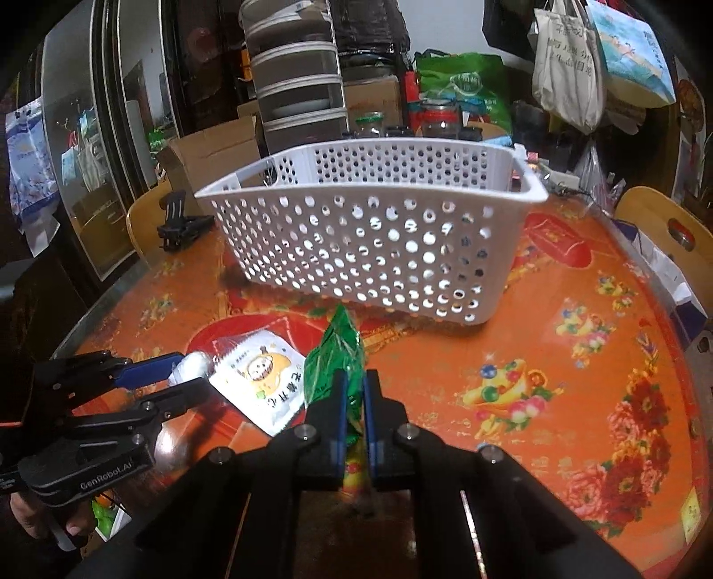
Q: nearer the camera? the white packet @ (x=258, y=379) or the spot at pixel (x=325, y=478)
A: the spot at pixel (x=325, y=478)
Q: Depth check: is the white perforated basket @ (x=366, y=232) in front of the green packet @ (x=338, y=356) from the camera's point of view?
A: nope
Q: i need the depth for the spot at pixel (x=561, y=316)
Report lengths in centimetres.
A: 21.2 centimetres
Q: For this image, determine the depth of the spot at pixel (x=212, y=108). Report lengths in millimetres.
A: 902 millimetres
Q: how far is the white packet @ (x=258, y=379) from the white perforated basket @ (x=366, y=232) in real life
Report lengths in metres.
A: 0.126 metres
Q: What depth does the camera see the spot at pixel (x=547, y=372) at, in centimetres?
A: 17.5 centimetres
